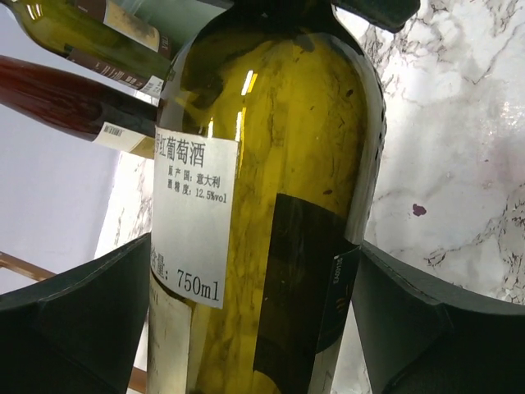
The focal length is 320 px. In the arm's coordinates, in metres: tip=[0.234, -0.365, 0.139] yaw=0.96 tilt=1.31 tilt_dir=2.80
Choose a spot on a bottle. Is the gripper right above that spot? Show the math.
Bottle: pixel (268, 139)
Spot straight below the gripper: (373, 265)
Offset right in the image ≈ 0.061 m, ignoring height (the point only appears left of the landing spot because of the viewpoint)
Offset up in the image ≈ 0.009 m
Image right, in the arm's axes = (cos(yaw), sin(yaw)) = (cos(0.96), sin(0.96)) = (0.574, 0.819)
Image up, in the arm's axes = (-sin(yaw), cos(yaw)) = (-0.819, 0.574)
Move = offset right × image right + offset up × image up = 0.061 × (0.574, 0.819) + 0.009 × (-0.819, 0.574) = (0.028, 0.055) m
New position = tip + move = (0.234, -0.365) + (0.028, 0.055) = (0.262, -0.310) m
Length of the move = √(0.028² + 0.055²) = 0.062 m
Lined up (within 0.02 m)? 0.062 ≥ 0.02, so no
